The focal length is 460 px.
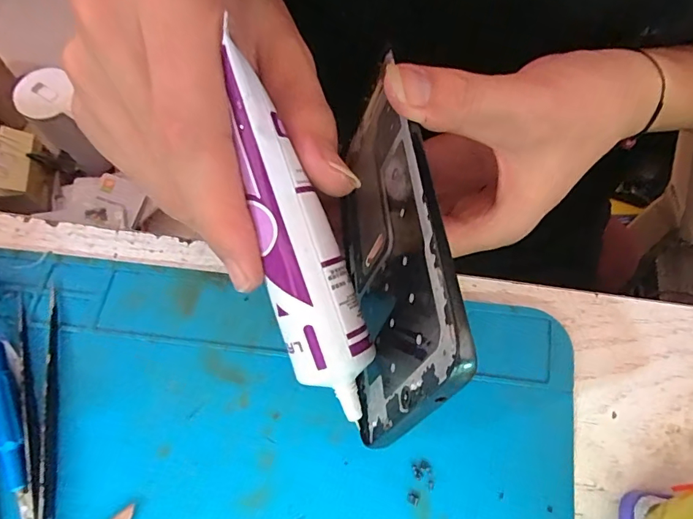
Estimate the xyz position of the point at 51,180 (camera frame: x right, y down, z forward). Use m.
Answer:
(-0.736, -0.196, 1.268)

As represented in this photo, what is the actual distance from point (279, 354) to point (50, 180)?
1.302m

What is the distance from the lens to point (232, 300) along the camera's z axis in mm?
208

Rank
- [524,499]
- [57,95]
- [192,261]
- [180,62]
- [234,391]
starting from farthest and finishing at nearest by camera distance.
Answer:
[57,95]
[192,261]
[234,391]
[524,499]
[180,62]

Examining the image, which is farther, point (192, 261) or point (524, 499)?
point (192, 261)

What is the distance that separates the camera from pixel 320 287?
0.484 ft

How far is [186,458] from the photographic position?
0.606 ft

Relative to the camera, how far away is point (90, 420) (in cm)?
19.4

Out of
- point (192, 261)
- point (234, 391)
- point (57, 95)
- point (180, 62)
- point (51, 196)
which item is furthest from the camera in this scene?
point (51, 196)

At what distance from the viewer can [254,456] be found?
183 millimetres

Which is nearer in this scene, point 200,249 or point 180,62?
point 180,62

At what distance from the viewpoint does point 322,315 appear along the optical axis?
14.7 centimetres

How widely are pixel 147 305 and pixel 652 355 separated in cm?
22.1

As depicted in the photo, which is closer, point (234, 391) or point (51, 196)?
point (234, 391)

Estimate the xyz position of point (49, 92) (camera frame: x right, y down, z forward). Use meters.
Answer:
(-0.622, -0.353, 1.076)

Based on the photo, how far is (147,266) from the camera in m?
0.220

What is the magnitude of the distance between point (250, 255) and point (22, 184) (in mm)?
1286

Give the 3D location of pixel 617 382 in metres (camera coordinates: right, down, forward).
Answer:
(0.115, 0.052, 0.181)

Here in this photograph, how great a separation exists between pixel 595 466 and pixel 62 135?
4.005 ft

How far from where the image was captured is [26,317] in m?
0.213

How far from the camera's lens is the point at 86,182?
118.2 centimetres

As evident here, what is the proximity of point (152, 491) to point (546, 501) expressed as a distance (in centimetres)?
15.0

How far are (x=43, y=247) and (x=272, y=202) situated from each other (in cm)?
14.3
